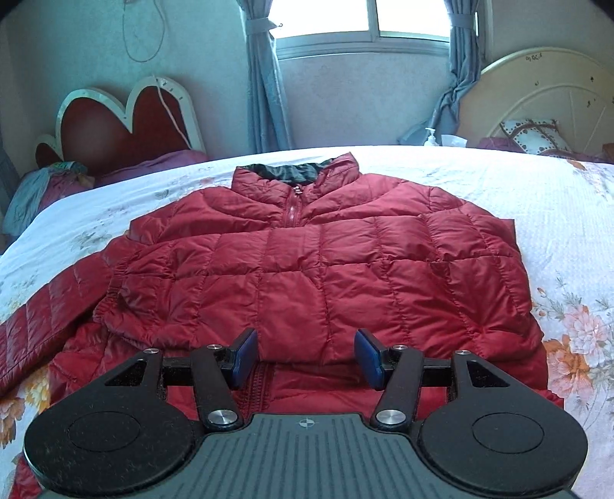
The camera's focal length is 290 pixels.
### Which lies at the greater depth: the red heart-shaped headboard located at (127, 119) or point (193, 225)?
red heart-shaped headboard located at (127, 119)

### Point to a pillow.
(533, 134)

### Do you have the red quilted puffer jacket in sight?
yes

